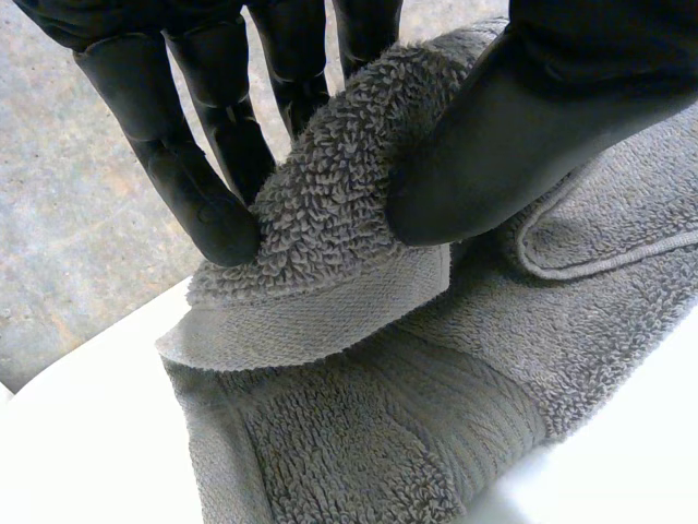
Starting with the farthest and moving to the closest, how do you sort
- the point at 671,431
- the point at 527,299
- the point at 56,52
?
the point at 56,52 → the point at 527,299 → the point at 671,431

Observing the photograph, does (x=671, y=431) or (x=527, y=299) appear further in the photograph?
(x=527, y=299)

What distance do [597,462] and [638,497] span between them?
0.043 feet

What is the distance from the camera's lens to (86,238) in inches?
20.98

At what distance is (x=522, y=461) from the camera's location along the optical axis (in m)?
0.136

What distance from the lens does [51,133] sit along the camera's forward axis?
0.498 m

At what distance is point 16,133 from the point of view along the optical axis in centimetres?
48.6

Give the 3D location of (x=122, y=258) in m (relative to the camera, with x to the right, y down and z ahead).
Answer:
(-0.295, -0.010, 0.553)

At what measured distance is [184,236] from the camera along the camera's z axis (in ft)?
1.887

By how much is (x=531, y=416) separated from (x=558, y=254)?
2.84 inches

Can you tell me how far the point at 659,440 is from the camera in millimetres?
124

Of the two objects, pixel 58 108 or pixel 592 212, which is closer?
pixel 592 212

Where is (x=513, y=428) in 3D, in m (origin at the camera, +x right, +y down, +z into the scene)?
(0.050, 0.049, 0.129)

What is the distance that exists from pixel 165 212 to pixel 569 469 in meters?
0.546

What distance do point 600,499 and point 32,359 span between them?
63.5 centimetres

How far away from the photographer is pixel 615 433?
0.131 metres

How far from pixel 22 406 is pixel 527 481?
0.509 metres

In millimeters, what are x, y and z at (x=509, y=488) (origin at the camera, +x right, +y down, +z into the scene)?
(50, 69, 132)

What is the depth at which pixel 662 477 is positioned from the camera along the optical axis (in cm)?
11.7

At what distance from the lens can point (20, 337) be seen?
0.529m

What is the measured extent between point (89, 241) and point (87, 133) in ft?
0.432

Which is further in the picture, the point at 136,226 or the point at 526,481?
the point at 136,226

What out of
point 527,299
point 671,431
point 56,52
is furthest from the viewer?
point 56,52
